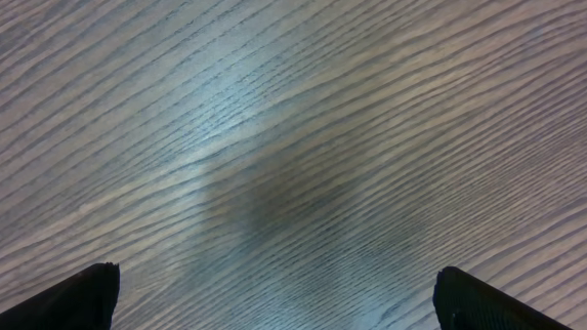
What's the range from the camera to the spot at [504, 208] in centimeters? Roughly is fine. Number only. 24
What's the depth of the spot at [556, 280] in this frame in centimeters? Roughly is fine. Number only. 24
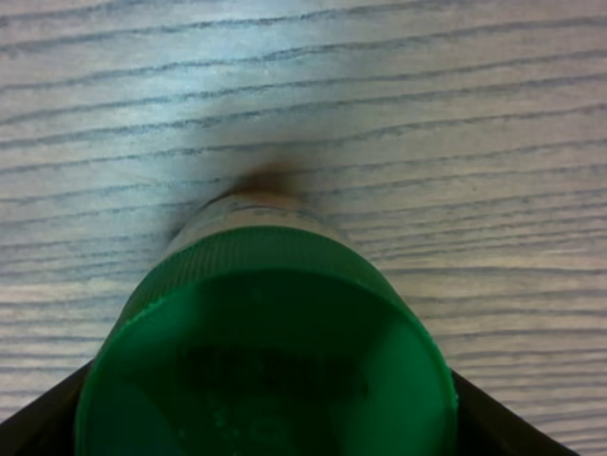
What's the range from the camera to the spot at [170, 118] in centimeters? Roughly is fine. Number only. 13
What's the depth of the spot at [129, 88] in this frame in centimeters? Roughly is fine. Number only. 13
